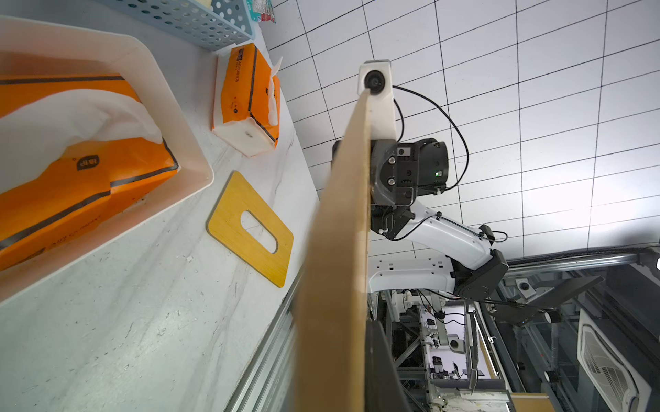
Estimate the camera's range to the spot at pixel x=580, y=16. Measure in cm. Just the number. 52.2
Estimate the camera's range to the spot at pixel x=446, y=132. Measure in cm. Just the number. 66.8
Estimate the camera's range to the spot at pixel x=228, y=86. Measure in cm. Just the number. 38.8
Estimate the camera's range to the spot at pixel x=203, y=30. Measure in cm. Just the number. 34.1
Estimate the camera's range to the spot at pixel x=494, y=61. Measure in cm. Just the number. 58.5
Estimate the camera's range to the spot at pixel x=504, y=70. Measure in cm. Just the number. 58.8
